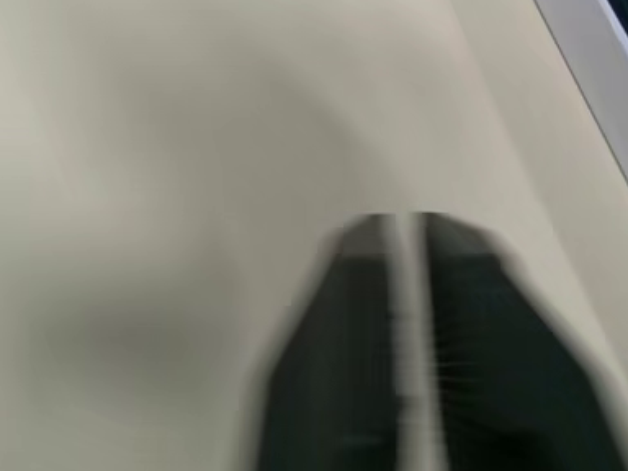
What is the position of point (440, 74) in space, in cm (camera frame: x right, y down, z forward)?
(3.1, -3.9, 15.3)

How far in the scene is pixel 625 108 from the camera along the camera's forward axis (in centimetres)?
14.3

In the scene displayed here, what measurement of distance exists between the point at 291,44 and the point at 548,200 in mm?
70

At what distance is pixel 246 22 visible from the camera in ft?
0.493

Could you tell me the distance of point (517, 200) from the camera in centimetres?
14.5

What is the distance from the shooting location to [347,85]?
149 mm

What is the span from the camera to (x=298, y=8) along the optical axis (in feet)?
0.504

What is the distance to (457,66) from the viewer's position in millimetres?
155

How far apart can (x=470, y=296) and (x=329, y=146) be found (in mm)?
76

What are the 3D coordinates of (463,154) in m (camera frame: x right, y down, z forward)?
(0.035, -0.019, 0.147)

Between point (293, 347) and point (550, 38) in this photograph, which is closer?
point (293, 347)

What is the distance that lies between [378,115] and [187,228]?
0.051 meters

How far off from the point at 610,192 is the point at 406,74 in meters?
0.056

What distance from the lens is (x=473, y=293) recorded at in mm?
73

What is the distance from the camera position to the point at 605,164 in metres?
0.151

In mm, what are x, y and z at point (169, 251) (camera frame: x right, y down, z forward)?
(-28, 3, 127)

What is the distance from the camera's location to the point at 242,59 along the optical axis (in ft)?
0.482

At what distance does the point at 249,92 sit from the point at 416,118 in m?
0.039

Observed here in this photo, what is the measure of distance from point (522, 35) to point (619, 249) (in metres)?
0.059
